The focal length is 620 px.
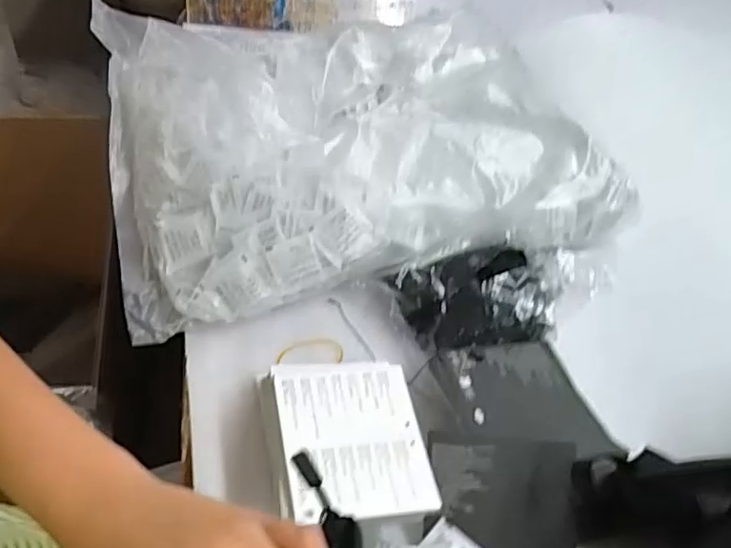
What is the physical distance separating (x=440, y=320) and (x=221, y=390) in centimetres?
18.2

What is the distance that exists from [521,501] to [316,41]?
0.490 metres

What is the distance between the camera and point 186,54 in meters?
0.576

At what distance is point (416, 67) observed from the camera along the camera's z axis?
0.692 meters

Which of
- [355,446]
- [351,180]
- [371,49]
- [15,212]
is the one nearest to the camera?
[355,446]

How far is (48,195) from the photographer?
0.962 meters

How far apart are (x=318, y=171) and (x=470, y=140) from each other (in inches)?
6.06

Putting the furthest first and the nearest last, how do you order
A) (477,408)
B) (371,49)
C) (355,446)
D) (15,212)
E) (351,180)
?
(15,212), (371,49), (351,180), (477,408), (355,446)

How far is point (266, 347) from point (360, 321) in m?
0.082

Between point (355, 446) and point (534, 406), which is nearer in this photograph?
point (355, 446)

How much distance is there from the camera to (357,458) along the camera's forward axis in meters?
0.394

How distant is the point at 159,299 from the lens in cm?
47.8

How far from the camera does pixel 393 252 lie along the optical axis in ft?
1.723

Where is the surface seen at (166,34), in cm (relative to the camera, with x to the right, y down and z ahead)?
(-19.8, -23.8, 60.3)

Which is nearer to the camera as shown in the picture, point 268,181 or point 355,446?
point 355,446

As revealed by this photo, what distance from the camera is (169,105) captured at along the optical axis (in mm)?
539

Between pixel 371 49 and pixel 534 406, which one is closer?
pixel 534 406

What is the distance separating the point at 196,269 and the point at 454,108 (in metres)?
0.290

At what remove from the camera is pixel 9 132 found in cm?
87.4

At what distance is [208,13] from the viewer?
820 millimetres

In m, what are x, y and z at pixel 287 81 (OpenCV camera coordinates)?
(-0.078, -0.189, 0.613)

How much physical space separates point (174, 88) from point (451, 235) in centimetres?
28.3

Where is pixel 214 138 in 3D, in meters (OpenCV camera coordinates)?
(-0.127, -0.114, 0.515)
